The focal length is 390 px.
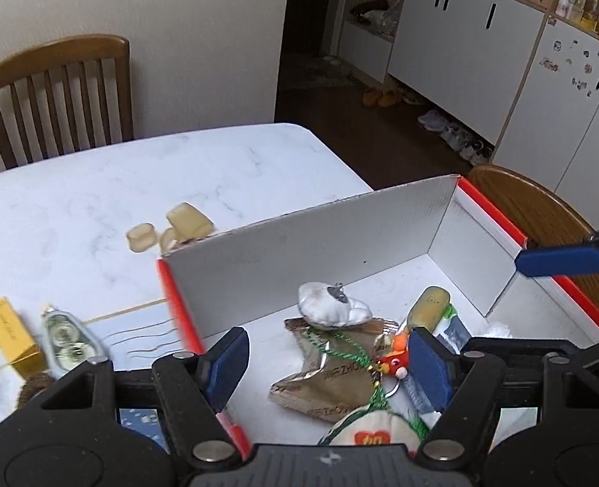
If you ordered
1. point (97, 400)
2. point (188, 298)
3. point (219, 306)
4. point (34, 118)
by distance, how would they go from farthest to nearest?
point (34, 118) > point (219, 306) > point (188, 298) > point (97, 400)

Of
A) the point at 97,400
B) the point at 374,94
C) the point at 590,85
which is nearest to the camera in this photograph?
the point at 97,400

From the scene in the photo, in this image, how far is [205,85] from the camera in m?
1.21

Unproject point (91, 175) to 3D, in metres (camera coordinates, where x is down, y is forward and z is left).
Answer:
(-0.089, 0.470, 0.281)

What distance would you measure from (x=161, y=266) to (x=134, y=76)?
3.516 ft

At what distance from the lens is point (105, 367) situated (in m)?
0.09

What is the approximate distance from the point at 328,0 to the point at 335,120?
4.172 feet

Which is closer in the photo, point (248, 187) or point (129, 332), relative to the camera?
point (129, 332)

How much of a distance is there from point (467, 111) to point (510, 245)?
78.45 inches

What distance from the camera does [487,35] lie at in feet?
5.53

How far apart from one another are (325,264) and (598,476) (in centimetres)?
30.5

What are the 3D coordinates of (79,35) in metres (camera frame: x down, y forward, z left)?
(-0.560, 0.843, 0.614)

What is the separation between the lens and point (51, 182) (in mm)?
454

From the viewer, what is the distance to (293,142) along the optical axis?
1.874 feet

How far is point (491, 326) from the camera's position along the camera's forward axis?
1.180ft

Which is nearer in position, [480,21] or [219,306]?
[219,306]

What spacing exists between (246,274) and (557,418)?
0.26 meters

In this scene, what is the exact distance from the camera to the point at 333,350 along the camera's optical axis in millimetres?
276

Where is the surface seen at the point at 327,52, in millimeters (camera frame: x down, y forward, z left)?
(-1549, 2919, -208)

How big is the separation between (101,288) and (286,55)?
9.507 feet

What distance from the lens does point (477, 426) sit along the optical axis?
0.06 m

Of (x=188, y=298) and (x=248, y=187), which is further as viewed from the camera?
(x=248, y=187)

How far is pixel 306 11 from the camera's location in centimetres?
270.6
